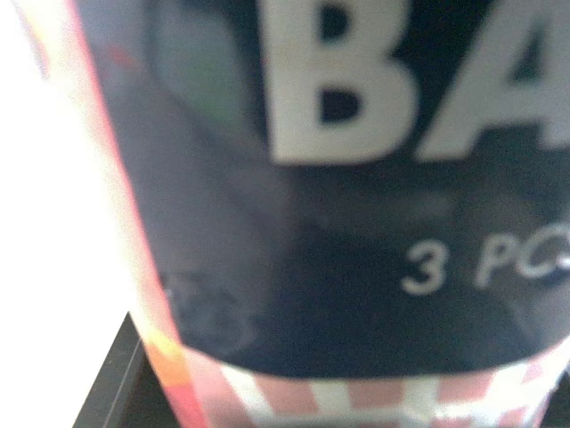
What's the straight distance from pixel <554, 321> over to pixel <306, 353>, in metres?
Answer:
Somewhere around 0.044 m.
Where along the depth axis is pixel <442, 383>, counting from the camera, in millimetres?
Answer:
Depth: 67 mm.
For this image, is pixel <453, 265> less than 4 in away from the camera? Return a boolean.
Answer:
true
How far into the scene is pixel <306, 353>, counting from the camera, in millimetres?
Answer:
63 mm.
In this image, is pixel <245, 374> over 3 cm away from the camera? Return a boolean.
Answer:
true
